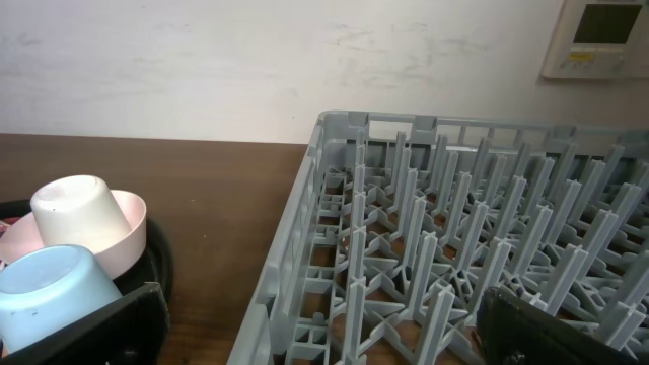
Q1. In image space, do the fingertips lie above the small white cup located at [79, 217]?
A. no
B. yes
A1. A

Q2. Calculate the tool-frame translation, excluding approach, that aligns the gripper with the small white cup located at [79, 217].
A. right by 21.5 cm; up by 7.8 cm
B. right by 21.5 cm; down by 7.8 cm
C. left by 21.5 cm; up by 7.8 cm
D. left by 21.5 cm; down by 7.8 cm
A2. D

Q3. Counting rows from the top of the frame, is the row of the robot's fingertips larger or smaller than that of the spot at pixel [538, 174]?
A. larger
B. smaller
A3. A

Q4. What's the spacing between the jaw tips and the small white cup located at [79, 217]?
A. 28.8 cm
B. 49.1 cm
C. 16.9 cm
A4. A

